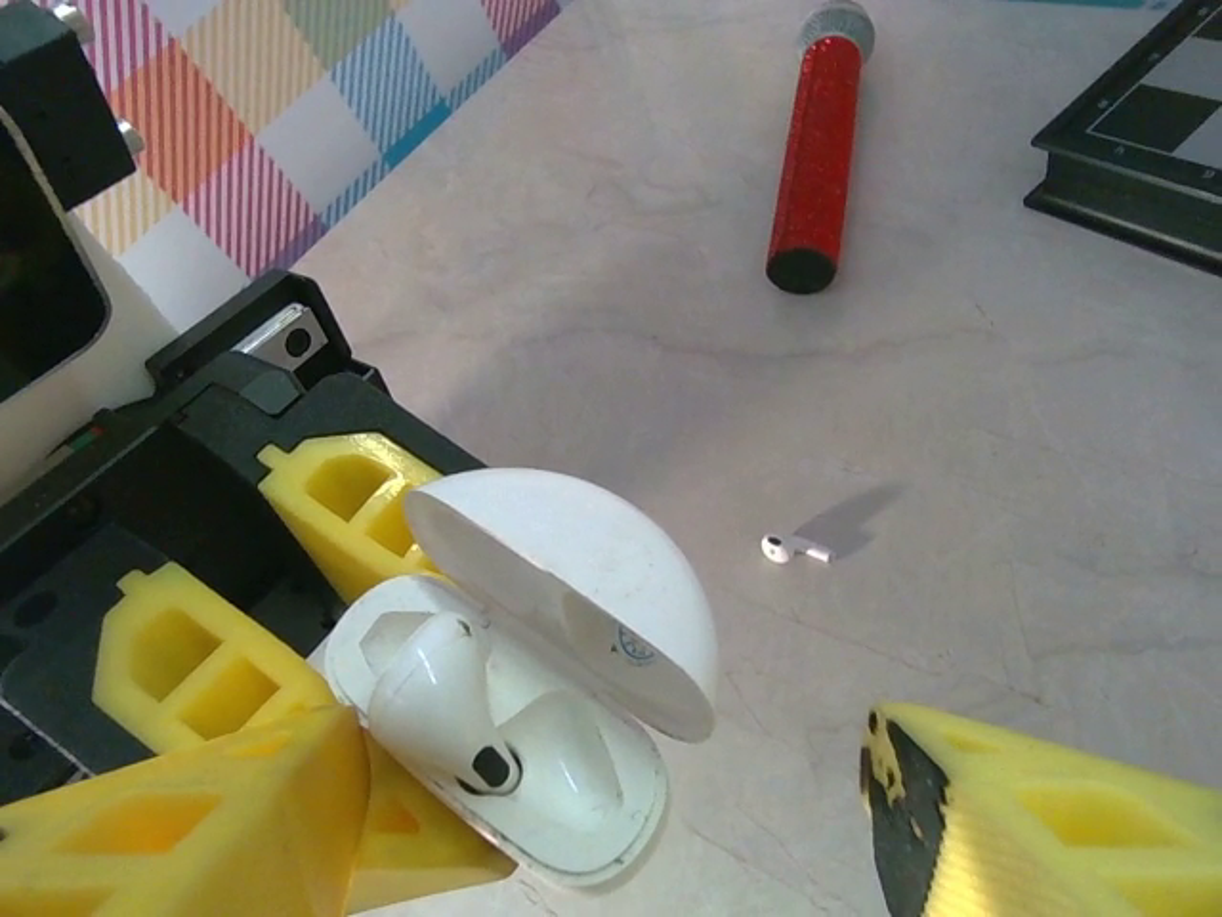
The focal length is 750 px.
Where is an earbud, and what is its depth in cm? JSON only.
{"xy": [430, 717], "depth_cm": 8.8}
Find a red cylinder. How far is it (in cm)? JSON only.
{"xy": [808, 230], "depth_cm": 41.4}
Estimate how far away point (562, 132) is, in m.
0.614
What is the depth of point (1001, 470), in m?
0.342
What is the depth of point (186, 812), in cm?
7.1
